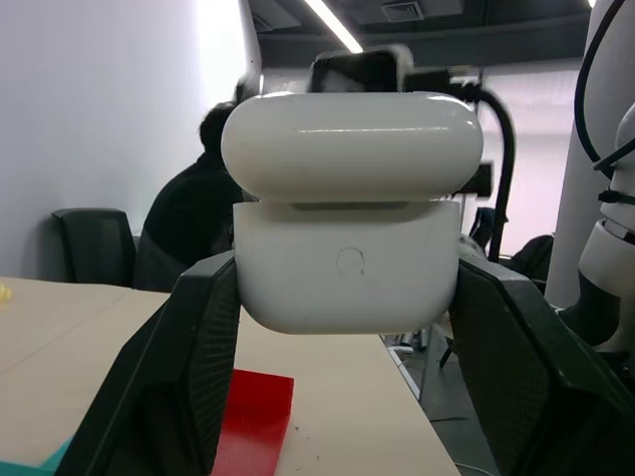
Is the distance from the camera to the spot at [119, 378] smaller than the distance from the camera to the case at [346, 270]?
yes
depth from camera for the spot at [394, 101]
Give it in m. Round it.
approx. 0.08 meters
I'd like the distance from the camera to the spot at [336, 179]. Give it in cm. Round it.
approx. 8 centimeters
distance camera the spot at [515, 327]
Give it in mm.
approx. 66 millimeters
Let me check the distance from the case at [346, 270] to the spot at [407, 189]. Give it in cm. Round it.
approx. 2 centimeters
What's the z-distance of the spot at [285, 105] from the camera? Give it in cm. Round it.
approx. 8 centimeters
